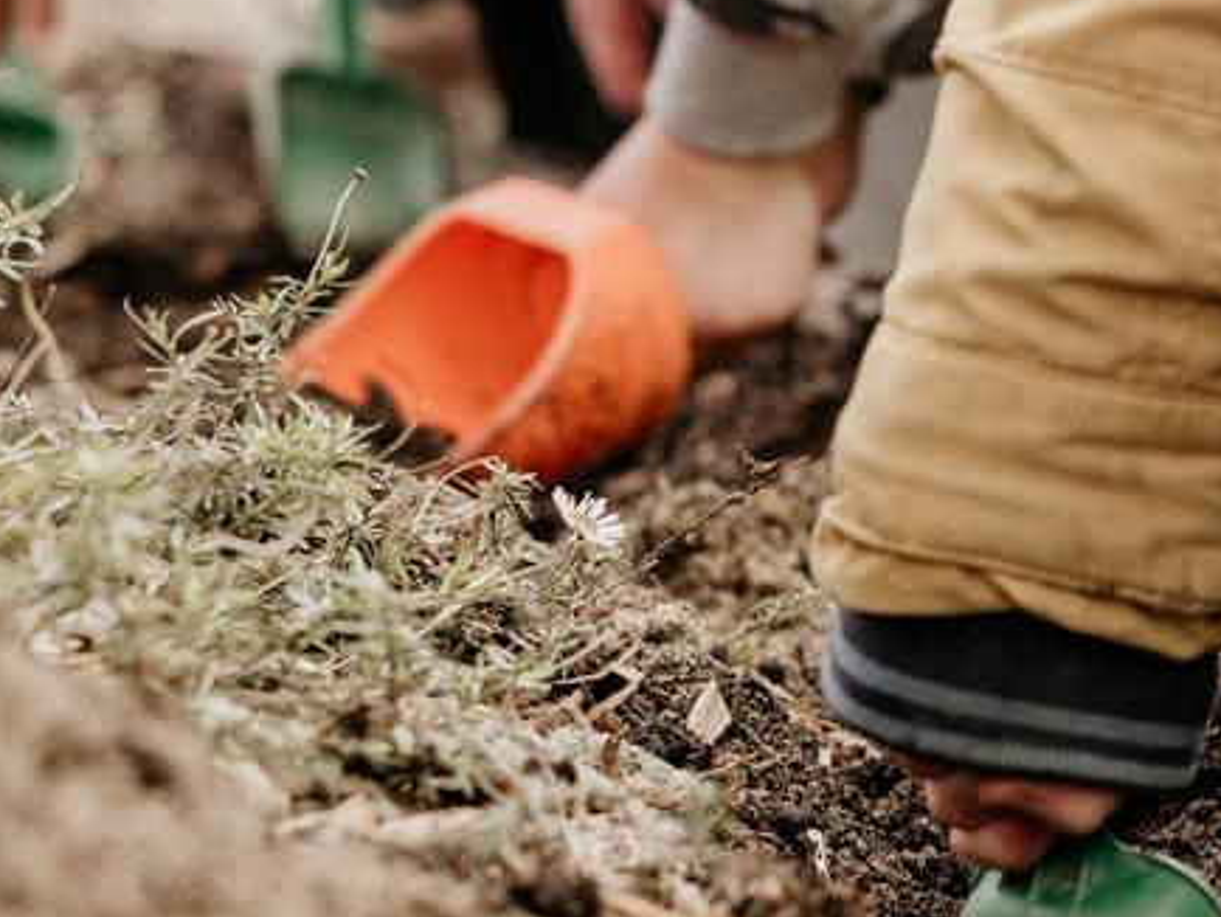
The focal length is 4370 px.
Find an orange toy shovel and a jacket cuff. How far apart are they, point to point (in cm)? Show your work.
Orange toy shovel: at (510, 330), depth ≈ 127.7 cm
Jacket cuff: at (1022, 699), depth ≈ 84.3 cm
Gap in the image plane ≈ 16.1 cm
Depth gap = 127.7 − 84.3 = 43.4 cm
Straight-line distance = √(gap in the image plane² + depth gap²) = √(16.1² + 43.4²) = 46.3 cm
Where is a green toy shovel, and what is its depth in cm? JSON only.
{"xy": [350, 125], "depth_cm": 168.6}
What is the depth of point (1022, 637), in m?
0.843
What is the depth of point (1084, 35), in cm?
83.2
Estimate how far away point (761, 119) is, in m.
1.310
